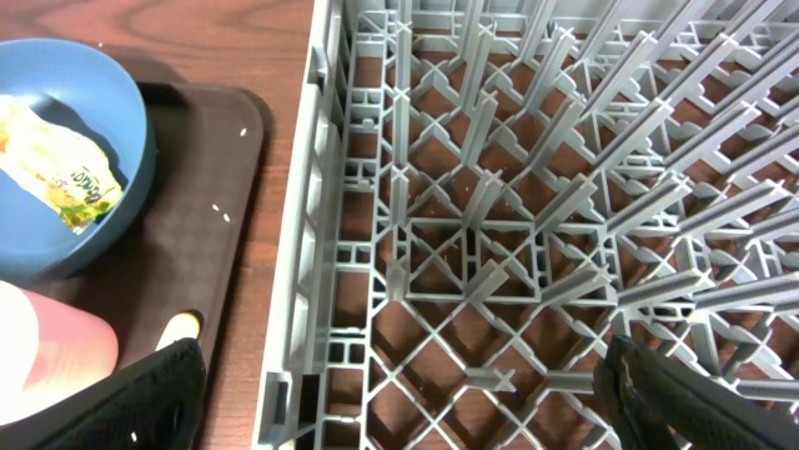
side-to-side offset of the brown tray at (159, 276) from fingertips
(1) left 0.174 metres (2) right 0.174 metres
(1) left 0.174 metres
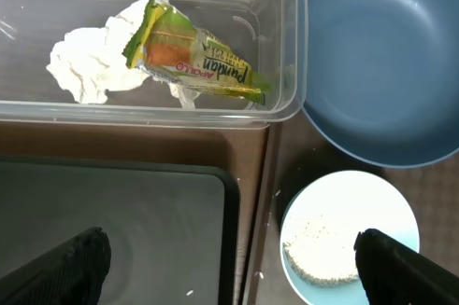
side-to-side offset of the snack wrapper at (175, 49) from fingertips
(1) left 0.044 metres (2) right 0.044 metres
(1) left 0.044 metres
